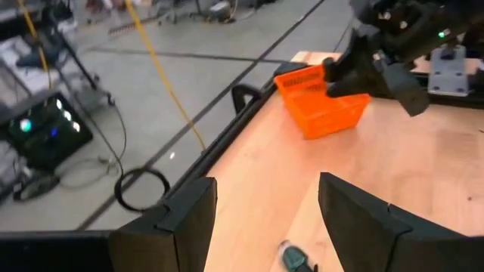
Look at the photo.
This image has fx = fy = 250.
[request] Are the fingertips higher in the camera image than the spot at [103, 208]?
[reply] yes
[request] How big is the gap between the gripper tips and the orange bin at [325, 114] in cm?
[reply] 28.7
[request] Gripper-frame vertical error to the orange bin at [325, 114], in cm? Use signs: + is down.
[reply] 3.6
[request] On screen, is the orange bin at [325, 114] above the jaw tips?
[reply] yes
